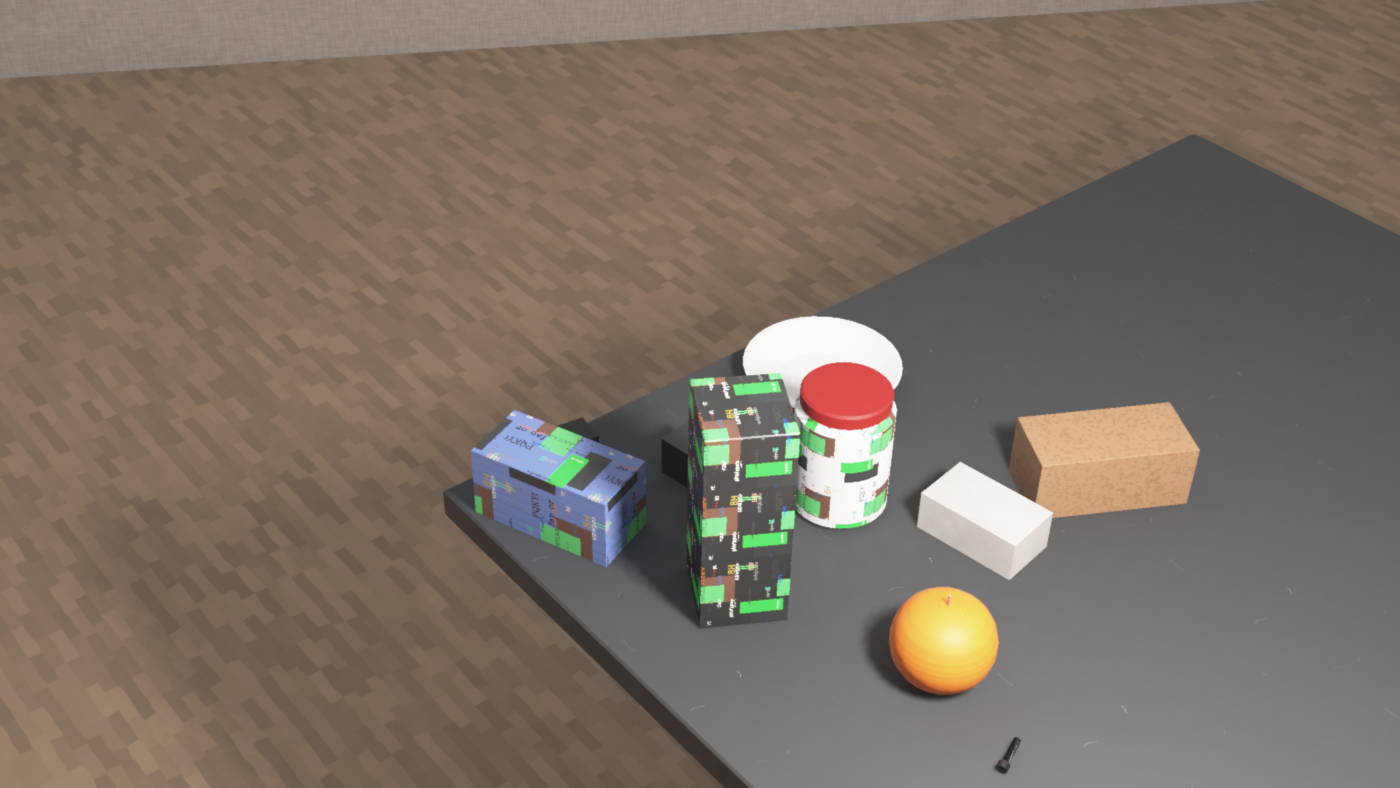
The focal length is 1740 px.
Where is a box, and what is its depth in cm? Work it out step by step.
Pixel: (559, 487)
Opposite edges: (471, 452), (645, 522)
Size in pixels = sqrt((645 - 471)^2 + (522 - 452)^2) = 188 px
True size: about 15.6 cm
Depth = focal length * true size / size in pixels = 1740 * 15.6 / 188 = 144.4 cm
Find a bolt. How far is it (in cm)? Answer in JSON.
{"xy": [1008, 756], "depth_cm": 127.2}
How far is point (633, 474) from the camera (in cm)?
141.9
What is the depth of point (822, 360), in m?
1.654
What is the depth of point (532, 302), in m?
2.944
